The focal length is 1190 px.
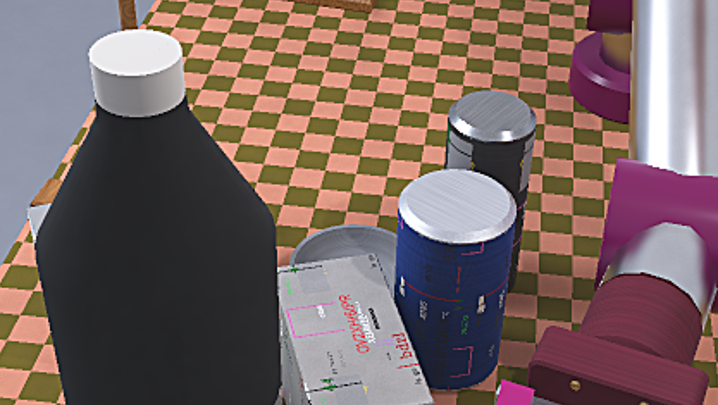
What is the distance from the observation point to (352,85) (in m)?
0.983

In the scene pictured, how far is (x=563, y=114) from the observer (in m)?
0.956

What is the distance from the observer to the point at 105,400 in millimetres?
453

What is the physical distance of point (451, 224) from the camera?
0.643 meters

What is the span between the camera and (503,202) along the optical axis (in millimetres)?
660

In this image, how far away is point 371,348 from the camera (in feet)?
2.073

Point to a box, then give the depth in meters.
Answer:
(352, 386), 0.610 meters

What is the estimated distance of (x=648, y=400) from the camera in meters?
0.544

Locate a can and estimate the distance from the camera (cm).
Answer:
(453, 273), 65.0 cm

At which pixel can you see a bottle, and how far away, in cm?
(171, 366), 43.7 cm
